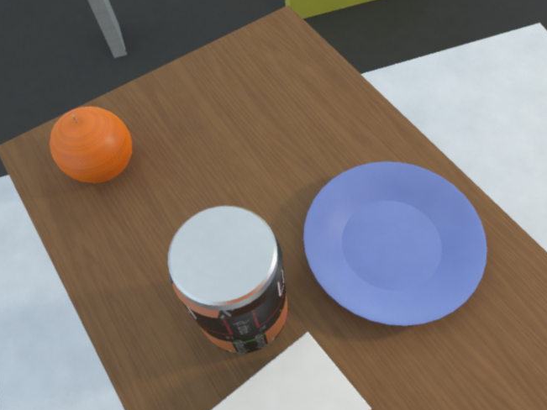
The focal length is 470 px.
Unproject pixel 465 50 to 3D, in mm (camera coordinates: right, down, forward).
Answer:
(246, -197, 606)

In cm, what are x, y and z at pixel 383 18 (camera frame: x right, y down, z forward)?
(41.4, -69.9, 179.1)

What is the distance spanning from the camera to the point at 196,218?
34.8cm

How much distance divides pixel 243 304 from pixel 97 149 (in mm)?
251

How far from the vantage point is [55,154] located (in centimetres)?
48.9

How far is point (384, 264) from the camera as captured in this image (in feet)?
1.519

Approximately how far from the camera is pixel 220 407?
0.360 meters

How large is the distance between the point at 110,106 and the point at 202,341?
1.043ft

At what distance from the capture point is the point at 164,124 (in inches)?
22.52

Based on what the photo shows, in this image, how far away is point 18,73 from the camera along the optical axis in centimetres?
174.6

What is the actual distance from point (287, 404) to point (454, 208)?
0.845 feet

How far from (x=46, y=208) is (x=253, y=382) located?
0.307 m

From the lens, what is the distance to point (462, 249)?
1.500ft

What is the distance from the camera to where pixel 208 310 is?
330 millimetres

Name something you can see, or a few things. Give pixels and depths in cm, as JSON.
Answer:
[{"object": "jar", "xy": [230, 277], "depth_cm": 32.3}, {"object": "plate", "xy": [395, 243], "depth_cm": 47.3}]
